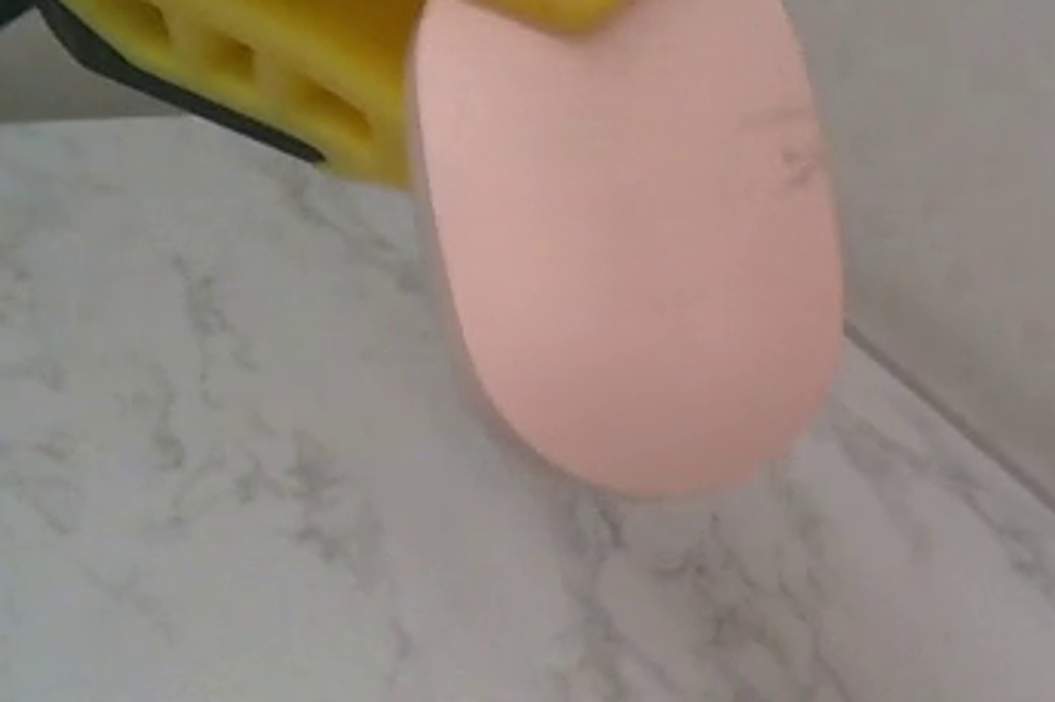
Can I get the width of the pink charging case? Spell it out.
Four centimetres.

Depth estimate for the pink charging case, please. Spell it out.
Eleven centimetres.

